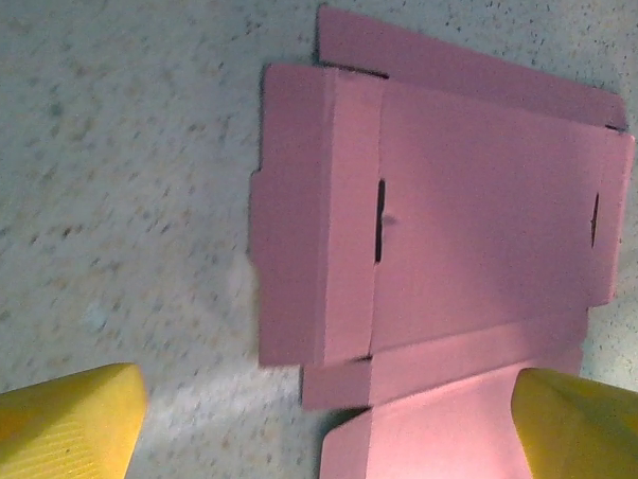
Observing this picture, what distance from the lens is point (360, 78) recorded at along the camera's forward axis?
18.6 centimetres

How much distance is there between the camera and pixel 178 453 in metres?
0.169

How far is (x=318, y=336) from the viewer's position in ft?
0.638

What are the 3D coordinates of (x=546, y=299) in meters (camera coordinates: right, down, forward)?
(0.161, 0.042, 0.289)

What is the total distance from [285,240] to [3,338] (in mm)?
104

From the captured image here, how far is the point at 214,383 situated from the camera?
17.2 cm

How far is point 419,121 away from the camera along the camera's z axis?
0.679 ft

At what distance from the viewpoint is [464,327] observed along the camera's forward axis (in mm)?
248

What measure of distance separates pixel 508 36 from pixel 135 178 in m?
0.214

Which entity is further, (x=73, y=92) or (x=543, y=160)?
(x=543, y=160)

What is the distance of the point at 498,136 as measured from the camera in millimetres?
239

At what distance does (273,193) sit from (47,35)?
9.1 centimetres

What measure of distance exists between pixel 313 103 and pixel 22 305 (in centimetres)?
13.0

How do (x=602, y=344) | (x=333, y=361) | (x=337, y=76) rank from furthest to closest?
(x=602, y=344) > (x=333, y=361) > (x=337, y=76)

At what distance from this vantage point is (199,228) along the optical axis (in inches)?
6.29

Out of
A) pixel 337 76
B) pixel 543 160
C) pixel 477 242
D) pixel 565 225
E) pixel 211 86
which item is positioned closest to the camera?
pixel 211 86

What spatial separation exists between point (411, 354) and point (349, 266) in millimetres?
70

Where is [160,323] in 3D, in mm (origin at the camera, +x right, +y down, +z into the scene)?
(-60, 32, 158)

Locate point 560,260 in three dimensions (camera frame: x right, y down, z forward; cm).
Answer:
(17.2, 1.5, 29.1)

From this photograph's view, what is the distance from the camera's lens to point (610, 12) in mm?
278

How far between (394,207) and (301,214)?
5.3 cm

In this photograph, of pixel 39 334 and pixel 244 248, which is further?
pixel 244 248

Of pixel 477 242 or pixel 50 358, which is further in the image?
pixel 477 242
